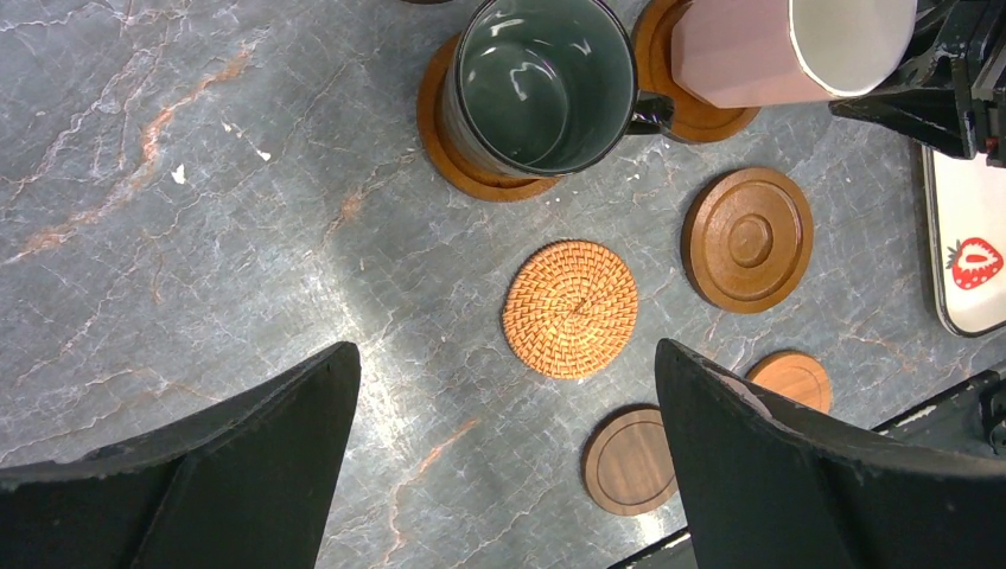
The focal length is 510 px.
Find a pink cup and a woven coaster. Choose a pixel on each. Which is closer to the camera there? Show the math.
Pink cup: pixel (763, 52), depth ≈ 25.5 cm
Woven coaster: pixel (571, 308), depth ≈ 35.9 cm
Comparison: 25.5 < 35.9
Answer: pink cup
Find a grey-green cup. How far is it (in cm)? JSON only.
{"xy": [542, 101], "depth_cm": 32.3}
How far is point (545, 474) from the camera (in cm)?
38.2
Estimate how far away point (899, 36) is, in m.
0.257
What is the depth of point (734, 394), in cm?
9.9
